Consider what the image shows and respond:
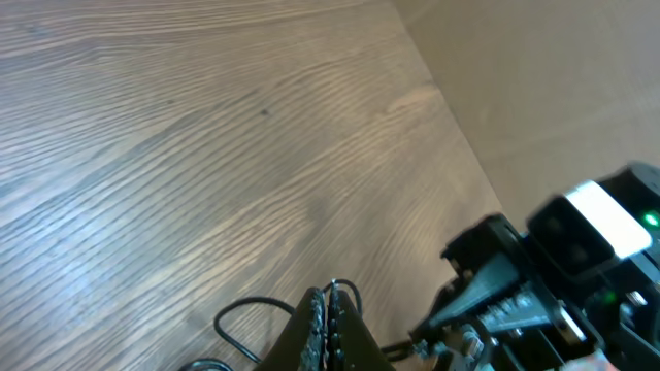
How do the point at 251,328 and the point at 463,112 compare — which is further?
the point at 463,112

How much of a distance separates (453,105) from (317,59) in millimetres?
411

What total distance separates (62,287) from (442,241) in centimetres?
55.6

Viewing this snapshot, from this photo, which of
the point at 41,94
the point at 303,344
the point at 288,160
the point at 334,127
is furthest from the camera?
the point at 334,127

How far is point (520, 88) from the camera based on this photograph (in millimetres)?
708

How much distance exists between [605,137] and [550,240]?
2.083ft

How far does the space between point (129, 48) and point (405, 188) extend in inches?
17.65

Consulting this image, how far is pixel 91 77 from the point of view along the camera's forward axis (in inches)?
12.35

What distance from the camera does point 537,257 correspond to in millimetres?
215

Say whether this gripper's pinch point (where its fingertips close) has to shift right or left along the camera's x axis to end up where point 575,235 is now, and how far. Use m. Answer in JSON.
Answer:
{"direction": "right", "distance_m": 0.135}

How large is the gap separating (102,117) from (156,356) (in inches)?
8.68

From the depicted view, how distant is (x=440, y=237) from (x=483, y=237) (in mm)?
409

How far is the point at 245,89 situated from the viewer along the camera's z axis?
0.428 meters

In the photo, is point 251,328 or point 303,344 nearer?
point 303,344

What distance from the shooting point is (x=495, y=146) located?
0.791 m

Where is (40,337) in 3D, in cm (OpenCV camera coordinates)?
(-21.3, 11.1, 24.4)

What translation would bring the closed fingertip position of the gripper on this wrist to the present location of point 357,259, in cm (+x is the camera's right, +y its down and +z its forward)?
(3.8, 6.9, 37.5)

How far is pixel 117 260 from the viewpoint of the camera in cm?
28.7

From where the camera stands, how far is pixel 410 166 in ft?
2.051

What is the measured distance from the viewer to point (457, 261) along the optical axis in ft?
0.868

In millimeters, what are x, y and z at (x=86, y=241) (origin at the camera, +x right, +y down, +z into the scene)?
(-204, 46, 276)

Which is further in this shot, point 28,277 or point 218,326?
point 218,326

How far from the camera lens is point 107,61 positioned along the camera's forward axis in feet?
1.075

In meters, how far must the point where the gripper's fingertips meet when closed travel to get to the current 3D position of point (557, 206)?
0.162

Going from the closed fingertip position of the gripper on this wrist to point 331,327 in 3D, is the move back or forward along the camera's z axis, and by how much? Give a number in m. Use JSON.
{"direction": "back", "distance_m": 0.021}

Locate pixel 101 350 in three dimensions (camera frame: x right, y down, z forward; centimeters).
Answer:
(-18.2, 13.1, 26.3)

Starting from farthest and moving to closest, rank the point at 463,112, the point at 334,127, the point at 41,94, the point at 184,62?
the point at 463,112
the point at 334,127
the point at 184,62
the point at 41,94
